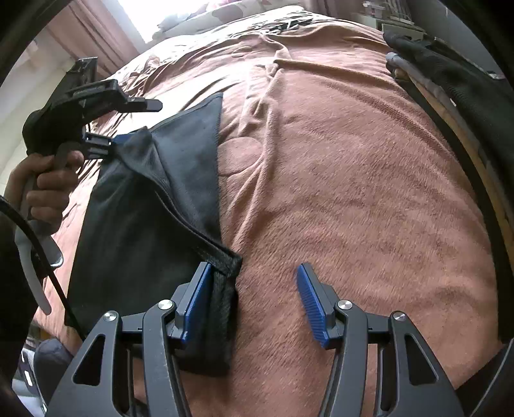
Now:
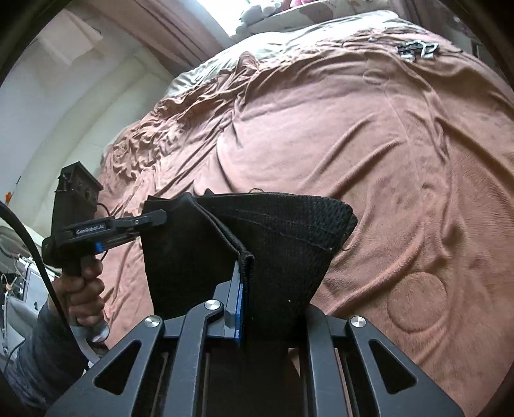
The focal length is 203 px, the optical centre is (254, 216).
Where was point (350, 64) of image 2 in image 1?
[226, 47]
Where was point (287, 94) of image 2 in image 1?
[173, 80]
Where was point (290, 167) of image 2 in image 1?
[163, 120]
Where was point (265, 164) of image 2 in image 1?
[149, 125]
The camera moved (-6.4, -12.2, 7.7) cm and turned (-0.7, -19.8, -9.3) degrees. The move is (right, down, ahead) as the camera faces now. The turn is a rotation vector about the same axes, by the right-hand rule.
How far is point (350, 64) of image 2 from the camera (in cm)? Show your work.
Match in image 1: (226, 47)
Lens distortion: too large to triangulate
Depth by eye: about 27.4 cm
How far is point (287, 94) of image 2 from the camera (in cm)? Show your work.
Match in image 1: (173, 80)
Lens distortion: too large to triangulate
Depth by eye: about 34.1 cm
